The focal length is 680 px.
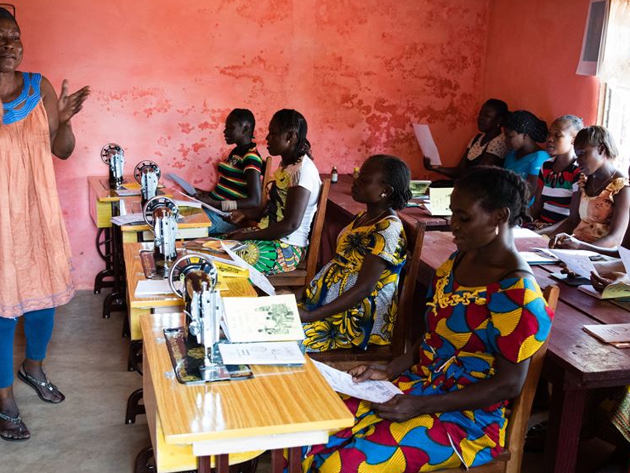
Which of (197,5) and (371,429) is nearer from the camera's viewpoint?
(371,429)

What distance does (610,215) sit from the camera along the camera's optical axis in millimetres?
3664

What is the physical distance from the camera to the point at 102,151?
478cm

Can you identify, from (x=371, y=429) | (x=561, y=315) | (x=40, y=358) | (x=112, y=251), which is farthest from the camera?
(x=112, y=251)

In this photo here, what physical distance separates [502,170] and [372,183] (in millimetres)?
686

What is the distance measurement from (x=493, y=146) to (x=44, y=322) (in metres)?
3.48

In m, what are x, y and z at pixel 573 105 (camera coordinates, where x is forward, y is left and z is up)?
(4.55, -1.73, 0.88)

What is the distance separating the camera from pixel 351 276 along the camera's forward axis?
2.65m

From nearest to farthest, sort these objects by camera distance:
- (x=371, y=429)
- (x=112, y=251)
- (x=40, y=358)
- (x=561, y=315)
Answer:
(x=371, y=429) < (x=561, y=315) < (x=40, y=358) < (x=112, y=251)

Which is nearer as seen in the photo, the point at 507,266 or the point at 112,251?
the point at 507,266

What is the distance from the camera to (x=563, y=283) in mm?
2662

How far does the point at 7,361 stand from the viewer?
2.86 m

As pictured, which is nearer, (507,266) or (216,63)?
(507,266)

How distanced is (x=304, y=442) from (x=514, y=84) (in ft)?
14.1

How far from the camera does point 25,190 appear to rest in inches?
107

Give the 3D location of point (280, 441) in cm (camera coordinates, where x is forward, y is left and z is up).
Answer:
(152, 8, -46)

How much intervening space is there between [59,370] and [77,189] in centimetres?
178

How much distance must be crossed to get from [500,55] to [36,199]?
12.8 ft

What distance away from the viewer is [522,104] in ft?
16.8

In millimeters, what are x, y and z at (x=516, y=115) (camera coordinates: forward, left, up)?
(4779, -1419, 853)

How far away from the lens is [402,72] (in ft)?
17.8

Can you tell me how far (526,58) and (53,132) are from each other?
11.6 ft

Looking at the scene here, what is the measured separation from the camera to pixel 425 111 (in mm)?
5568
